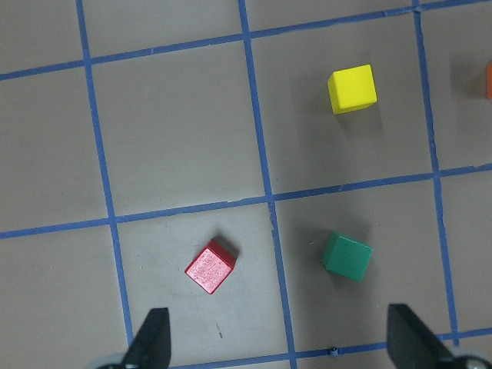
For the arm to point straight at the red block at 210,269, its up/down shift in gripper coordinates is 92 mm down.
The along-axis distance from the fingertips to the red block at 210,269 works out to 315 mm.
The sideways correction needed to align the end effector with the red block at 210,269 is 66 mm to the left.
